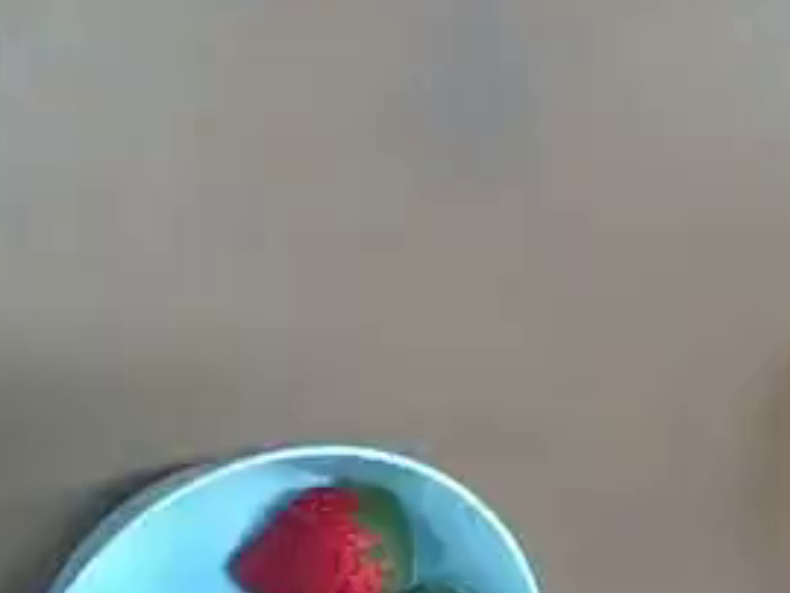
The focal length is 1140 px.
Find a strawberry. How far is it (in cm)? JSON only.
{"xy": [333, 556], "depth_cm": 24.9}
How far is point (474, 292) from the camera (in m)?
0.296
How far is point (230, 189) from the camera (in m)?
0.260
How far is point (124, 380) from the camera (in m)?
0.254
